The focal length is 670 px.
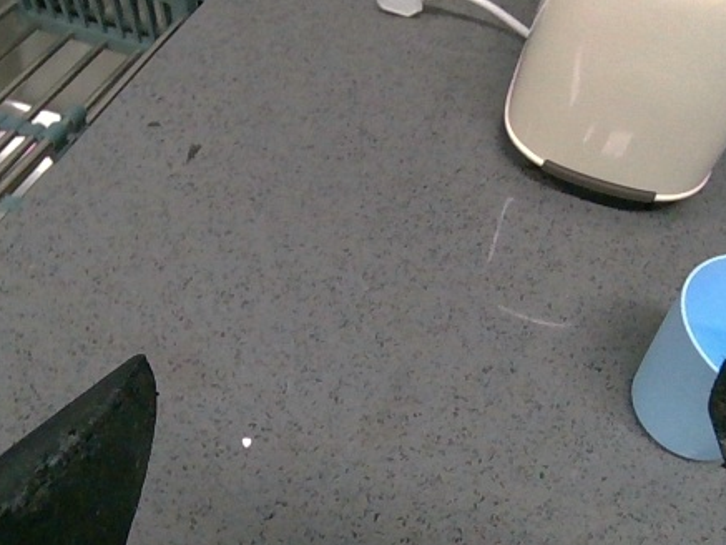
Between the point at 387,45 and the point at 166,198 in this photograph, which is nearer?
the point at 166,198

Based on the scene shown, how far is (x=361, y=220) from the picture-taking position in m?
0.406

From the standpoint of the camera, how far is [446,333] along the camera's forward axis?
1.187 ft

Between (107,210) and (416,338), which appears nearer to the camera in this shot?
(416,338)

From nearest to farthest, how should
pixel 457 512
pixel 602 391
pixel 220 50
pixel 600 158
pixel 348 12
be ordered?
pixel 457 512 → pixel 602 391 → pixel 600 158 → pixel 220 50 → pixel 348 12

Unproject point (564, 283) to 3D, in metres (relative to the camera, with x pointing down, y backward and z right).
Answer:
(0.006, -0.388, 0.118)

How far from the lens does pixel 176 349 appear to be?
1.132ft

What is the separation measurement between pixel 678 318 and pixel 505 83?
270 mm

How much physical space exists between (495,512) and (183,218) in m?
0.240

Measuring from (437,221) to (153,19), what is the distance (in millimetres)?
343

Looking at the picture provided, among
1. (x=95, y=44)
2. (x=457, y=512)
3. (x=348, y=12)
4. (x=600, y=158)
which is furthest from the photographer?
(x=95, y=44)

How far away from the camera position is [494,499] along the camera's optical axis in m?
0.309

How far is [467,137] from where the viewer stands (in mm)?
457

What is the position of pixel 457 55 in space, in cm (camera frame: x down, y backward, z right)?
(-16.9, -51.3, 7.4)

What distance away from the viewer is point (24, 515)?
0.227 ft

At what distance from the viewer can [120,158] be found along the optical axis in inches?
16.80

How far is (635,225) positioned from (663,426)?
0.492 feet

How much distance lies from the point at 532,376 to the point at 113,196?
26.9 cm

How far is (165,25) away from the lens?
579 millimetres

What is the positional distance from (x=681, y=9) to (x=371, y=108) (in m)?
0.215

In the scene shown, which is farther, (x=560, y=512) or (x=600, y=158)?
(x=600, y=158)

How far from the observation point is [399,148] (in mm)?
446

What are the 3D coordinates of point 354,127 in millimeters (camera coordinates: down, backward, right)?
(-100, -456, -6)
